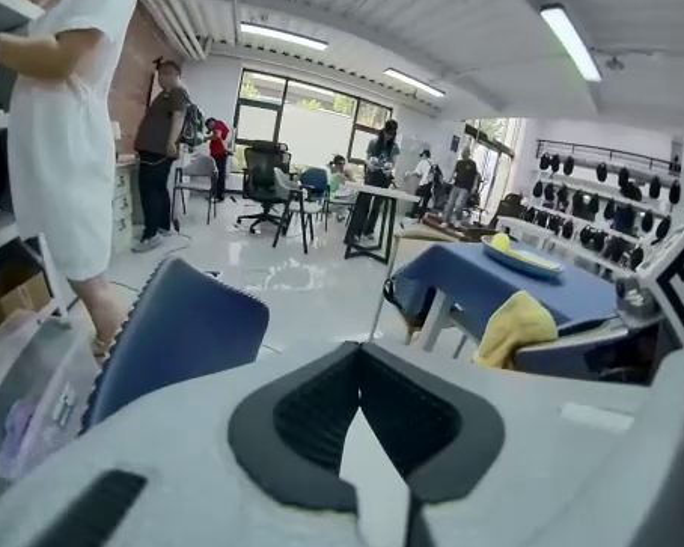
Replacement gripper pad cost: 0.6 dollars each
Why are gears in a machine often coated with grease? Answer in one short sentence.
Grease reduces friction and wear between the gear teeth.

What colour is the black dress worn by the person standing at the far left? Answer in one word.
White

please estimate depth for the spot at pixel (302, 309)
Give it in feet. Reply in plain English.
Along the camera's viewing axis, the spot at pixel (302, 309) is 5.1 ft out.

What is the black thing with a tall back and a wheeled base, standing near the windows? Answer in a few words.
An office chair

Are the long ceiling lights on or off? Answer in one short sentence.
The ceiling lights are on.

If you measured straight from the cloth at pixel (516, 323) to the spot at pixel (553, 279) with a ruler, what would you get in feet? Reply in plain English.
The straight-line distance between the cloth at pixel (516, 323) and the spot at pixel (553, 279) is 1.6 ft.

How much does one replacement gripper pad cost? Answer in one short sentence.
One replacement gripper pad costs 0.6 dollars.

